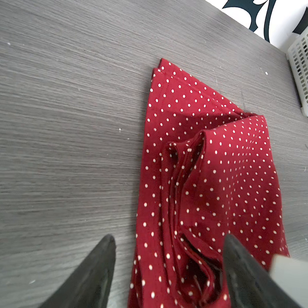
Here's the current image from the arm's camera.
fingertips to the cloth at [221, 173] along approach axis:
103 mm
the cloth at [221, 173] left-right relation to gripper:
right
